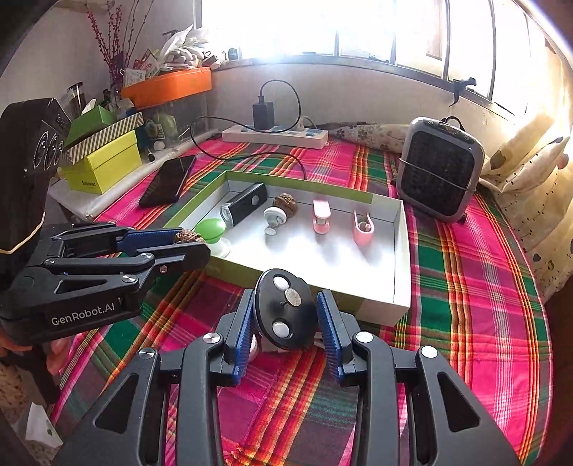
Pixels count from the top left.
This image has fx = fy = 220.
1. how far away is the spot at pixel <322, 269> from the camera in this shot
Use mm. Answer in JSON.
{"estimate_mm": 210}
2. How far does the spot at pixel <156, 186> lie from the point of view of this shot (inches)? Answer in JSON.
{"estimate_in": 13}
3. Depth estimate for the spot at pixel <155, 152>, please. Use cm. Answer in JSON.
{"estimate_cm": 51}
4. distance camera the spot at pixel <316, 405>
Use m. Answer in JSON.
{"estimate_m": 0.12}
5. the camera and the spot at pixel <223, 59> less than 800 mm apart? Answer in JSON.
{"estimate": true}
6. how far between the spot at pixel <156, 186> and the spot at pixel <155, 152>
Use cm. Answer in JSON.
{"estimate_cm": 27}
